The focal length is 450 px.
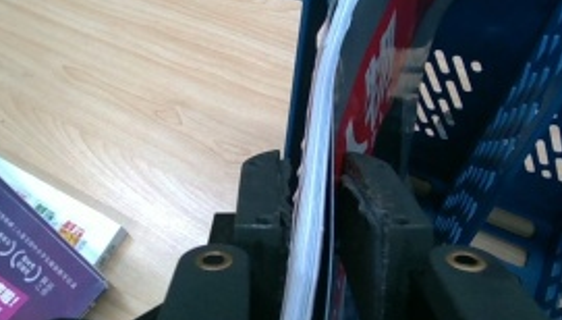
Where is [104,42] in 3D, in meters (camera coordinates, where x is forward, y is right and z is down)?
(0.474, -0.187, -0.125)

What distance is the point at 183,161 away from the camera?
15.71 inches

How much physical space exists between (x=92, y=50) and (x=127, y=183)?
0.552 ft

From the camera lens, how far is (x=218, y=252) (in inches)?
2.87

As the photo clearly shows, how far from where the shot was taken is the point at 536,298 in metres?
0.322

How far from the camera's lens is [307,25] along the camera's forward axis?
159 millimetres

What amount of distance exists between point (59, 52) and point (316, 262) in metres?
0.481

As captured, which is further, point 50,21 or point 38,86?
point 50,21

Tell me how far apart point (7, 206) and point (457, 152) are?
34.8 cm

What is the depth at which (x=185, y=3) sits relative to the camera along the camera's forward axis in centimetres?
49.3

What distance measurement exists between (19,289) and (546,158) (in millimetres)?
377

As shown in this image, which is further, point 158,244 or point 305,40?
point 158,244

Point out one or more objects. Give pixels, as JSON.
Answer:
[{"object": "red-covered magazine", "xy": [374, 67]}]

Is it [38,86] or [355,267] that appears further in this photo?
[38,86]

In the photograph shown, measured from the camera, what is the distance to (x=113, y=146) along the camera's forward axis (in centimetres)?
41.2

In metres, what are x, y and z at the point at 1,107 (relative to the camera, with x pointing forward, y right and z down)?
(0.443, -0.280, -0.053)

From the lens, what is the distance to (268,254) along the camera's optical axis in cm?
7.8

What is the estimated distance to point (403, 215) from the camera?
77 millimetres
